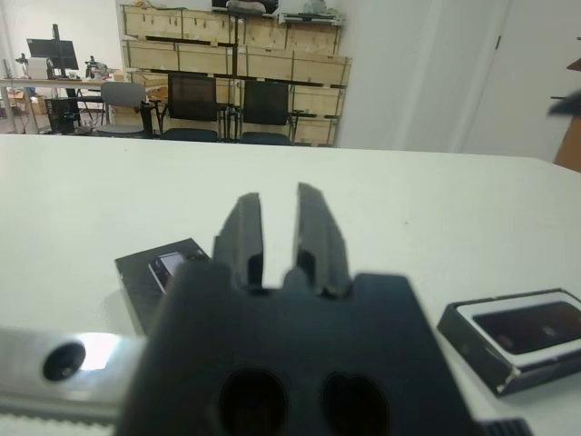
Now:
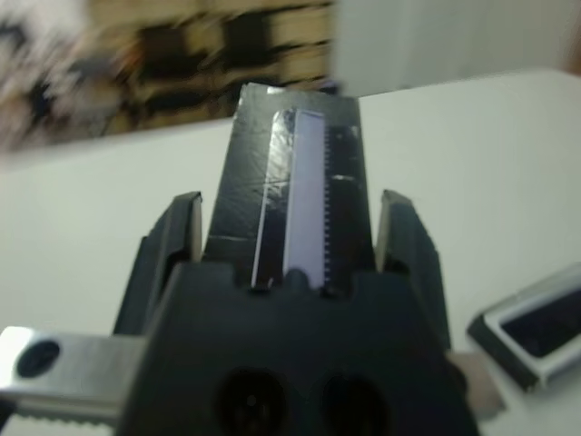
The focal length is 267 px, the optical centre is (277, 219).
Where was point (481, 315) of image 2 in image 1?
[454, 307]
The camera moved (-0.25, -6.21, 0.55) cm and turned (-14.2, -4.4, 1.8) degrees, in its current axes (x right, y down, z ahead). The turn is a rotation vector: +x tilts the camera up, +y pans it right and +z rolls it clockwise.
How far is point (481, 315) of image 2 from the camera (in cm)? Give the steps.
Same point in image 1: (454, 307)
Lens distortion: small
With the camera's turn undone = (454, 307) rotated by (14.2, 4.4, -1.8) degrees = (477, 235)
Disparity in y = 235 - 315 = -80 px
Pixels from centre = 235 - 219 = 16 px
Depth = (focal length * move down - pixels from centre * move ahead) / disparity = (267 * (-6.21) - 16 * 0.55) / (-80) = (-1658.07 - 8.8) / (-80) = -1666.87 / (-80) = 20.8 cm
